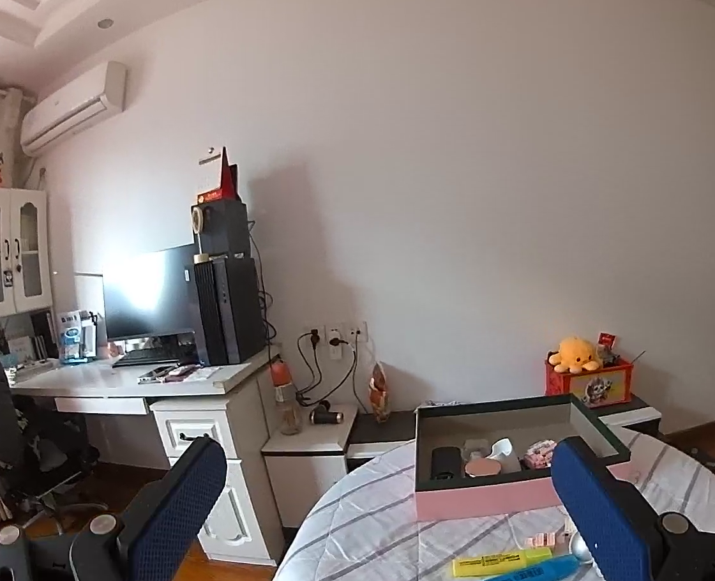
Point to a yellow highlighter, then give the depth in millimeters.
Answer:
(500, 564), 297 millimeters

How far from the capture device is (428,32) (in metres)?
1.47

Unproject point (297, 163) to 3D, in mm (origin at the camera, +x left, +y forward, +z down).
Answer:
(255, 1575, -533)

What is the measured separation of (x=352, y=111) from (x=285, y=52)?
0.47m

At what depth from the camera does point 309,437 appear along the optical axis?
1319mm

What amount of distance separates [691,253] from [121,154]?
9.360 feet

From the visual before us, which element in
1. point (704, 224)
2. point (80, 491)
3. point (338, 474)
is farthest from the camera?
point (80, 491)

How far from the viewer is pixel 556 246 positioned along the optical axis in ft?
4.76

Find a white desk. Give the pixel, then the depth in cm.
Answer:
(137, 391), 114.1 cm

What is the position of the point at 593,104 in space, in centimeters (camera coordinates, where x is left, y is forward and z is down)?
(-102.5, 138.6, -86.4)

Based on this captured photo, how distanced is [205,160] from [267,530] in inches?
53.94

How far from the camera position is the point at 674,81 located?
129.6 centimetres

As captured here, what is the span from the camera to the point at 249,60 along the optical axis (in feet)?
5.20

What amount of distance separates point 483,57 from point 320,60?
2.336ft

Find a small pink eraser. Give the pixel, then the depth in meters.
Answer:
(545,539), 0.310 meters

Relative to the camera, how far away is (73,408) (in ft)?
3.85

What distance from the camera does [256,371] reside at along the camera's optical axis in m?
1.37

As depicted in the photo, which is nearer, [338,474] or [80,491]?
[338,474]

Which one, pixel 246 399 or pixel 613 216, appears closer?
pixel 246 399

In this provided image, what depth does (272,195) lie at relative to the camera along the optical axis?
62.84 inches
